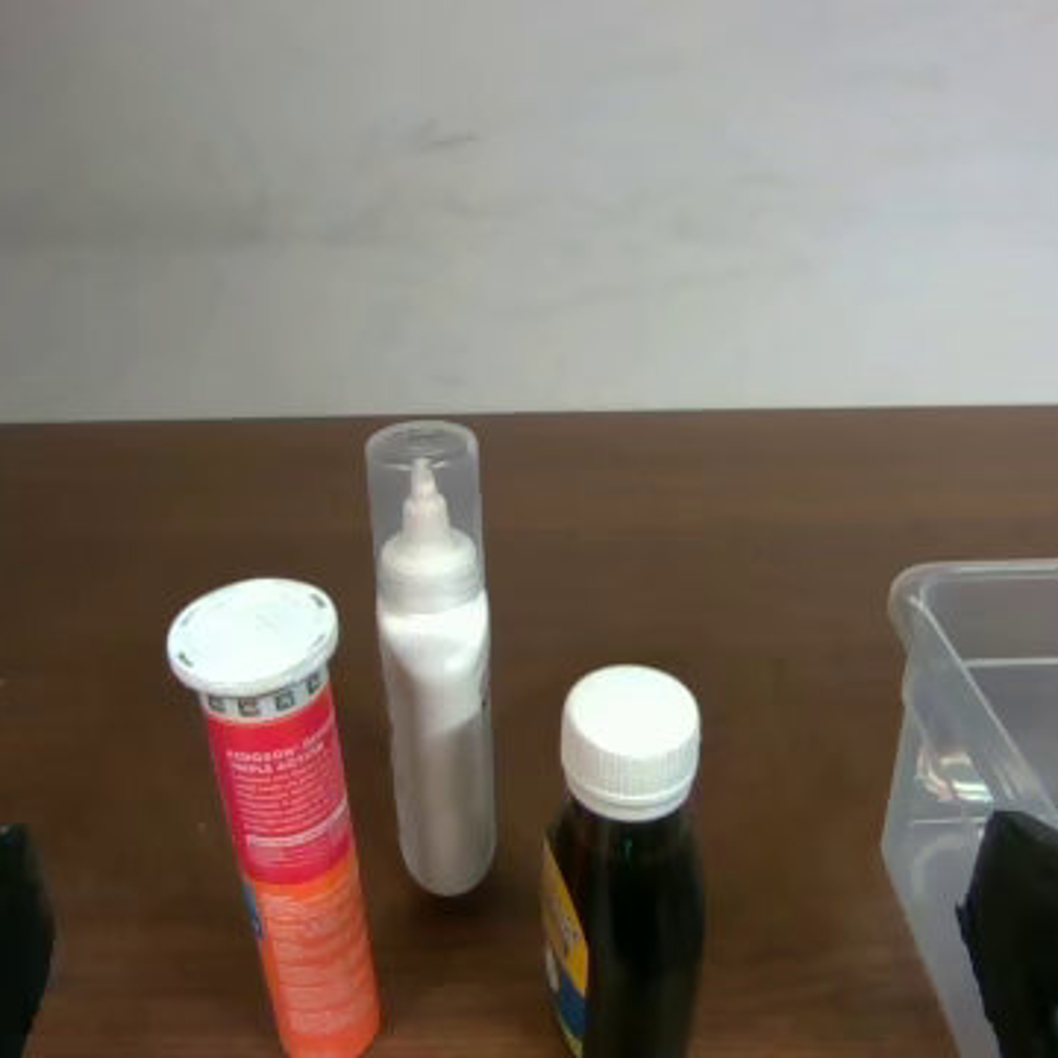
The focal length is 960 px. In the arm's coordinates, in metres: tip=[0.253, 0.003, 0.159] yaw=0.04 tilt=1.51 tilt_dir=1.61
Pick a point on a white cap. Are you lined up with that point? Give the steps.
White cap: at (627, 724)
Where the gripper would land if it went straight down: below the image
Offset right in the image ≈ 0.024 m
Offset up in the image ≈ 0.088 m
Image right, in the arm's axes = (cos(yaw), sin(yaw)) = (cos(0.04), sin(0.04)) = (0.999, 0.040)
Image up, in the arm's axes = (-sin(yaw), cos(yaw)) = (-0.040, 0.999)
Move = offset right × image right + offset up × image up = 0.024 × (0.999, 0.040) + 0.088 × (-0.040, 0.999) = (0.020, 0.089) m
Goal = tip + move = (0.253, 0.003) + (0.020, 0.089) = (0.273, 0.092) m
Length of the move = √(0.020² + 0.089²) = 0.091 m
Lined up (within 0.02 m)? 0.091 ≥ 0.02, so no
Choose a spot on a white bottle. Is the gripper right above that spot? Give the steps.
White bottle: at (433, 598)
Where the gripper would land if it went straight down: below the image
Offset right in the image ≈ -0.022 m
Offset up in the image ≈ 0.146 m
Image right, in the arm's axes = (cos(yaw), sin(yaw)) = (cos(0.04), sin(0.04)) = (0.999, 0.040)
Image up, in the arm's axes = (-sin(yaw), cos(yaw)) = (-0.040, 0.999)
Move = offset right × image right + offset up × image up = -0.022 × (0.999, 0.040) + 0.146 × (-0.040, 0.999) = (-0.028, 0.145) m
Goal = tip + move = (0.253, 0.003) + (-0.028, 0.145) = (0.225, 0.148) m
Length of the move = √((-0.028)² + 0.145²) = 0.148 m
Lined up (within 0.02 m)? 0.148 ≥ 0.02, so no
